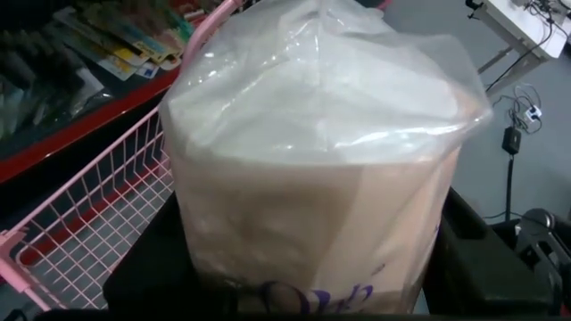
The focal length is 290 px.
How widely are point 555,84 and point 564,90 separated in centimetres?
9.8

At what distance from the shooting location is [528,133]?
6.511ft

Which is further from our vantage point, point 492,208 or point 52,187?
point 492,208

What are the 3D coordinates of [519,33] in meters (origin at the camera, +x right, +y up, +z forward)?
(0.908, 0.486, 1.103)

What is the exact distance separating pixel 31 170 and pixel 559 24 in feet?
6.241

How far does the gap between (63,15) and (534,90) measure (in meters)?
2.818

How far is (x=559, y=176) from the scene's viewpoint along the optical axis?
6.484 ft

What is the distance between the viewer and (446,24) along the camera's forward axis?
85.53 inches

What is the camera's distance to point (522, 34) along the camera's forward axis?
1.102m

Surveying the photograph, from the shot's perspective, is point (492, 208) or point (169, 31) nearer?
point (169, 31)

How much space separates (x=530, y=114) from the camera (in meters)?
2.048

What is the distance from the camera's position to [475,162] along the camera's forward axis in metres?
1.727

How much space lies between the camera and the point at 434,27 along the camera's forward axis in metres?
2.113

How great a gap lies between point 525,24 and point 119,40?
143.5 centimetres

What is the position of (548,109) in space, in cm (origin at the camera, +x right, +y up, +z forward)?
(197.6, 38.0, 214.3)

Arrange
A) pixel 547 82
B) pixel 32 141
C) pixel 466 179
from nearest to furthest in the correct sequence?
1. pixel 32 141
2. pixel 466 179
3. pixel 547 82

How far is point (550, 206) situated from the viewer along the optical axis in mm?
1848

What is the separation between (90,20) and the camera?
0.752 m

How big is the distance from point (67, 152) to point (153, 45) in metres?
0.349

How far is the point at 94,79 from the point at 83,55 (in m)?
0.079

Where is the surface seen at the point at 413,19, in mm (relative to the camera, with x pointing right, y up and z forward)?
(928, 1000, 2048)

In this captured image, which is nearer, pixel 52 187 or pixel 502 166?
pixel 52 187

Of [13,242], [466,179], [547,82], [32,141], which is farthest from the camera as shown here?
[547,82]
